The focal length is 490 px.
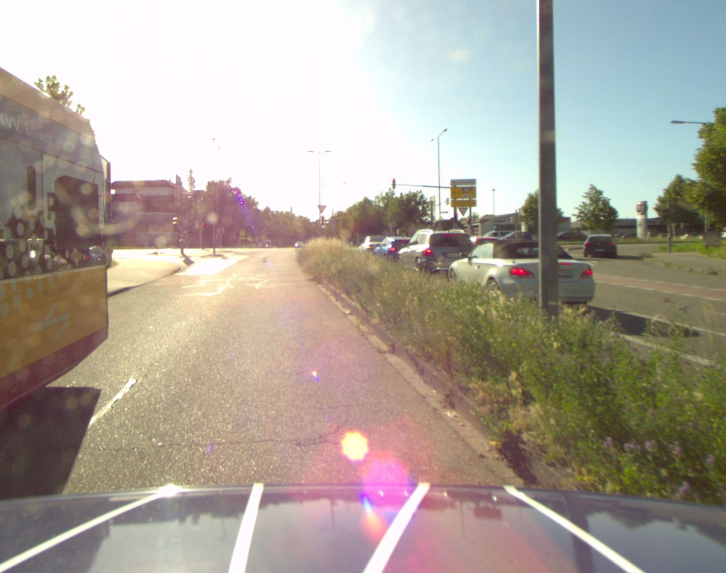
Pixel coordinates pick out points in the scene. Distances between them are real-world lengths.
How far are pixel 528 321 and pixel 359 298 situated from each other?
4.04 m

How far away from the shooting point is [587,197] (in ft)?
268

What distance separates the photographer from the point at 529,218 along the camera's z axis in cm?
8005

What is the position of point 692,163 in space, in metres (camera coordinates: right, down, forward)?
(17.95, -7.18, 31.84)

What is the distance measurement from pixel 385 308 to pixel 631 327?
15.3 ft

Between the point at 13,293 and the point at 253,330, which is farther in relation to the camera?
the point at 253,330

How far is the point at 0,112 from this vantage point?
131 inches

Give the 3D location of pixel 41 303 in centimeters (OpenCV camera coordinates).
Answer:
(-288, 18, 390)

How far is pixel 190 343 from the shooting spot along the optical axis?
755 centimetres

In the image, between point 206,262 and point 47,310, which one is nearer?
point 47,310

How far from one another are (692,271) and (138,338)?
23018 mm

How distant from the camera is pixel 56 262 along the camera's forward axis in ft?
13.6

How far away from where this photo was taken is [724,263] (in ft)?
85.1

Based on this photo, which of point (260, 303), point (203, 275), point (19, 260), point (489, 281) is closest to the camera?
point (19, 260)

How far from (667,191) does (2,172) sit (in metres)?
94.5

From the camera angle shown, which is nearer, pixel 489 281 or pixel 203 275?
pixel 489 281

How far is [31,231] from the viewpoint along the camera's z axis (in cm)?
364

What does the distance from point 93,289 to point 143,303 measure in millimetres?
7583

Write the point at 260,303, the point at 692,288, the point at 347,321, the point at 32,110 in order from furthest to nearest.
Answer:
the point at 692,288
the point at 260,303
the point at 347,321
the point at 32,110

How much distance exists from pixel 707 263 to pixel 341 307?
22.2 meters

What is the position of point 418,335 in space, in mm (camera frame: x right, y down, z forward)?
(542, 539, 5906)

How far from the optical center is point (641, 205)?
288ft

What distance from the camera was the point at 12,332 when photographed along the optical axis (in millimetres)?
3433
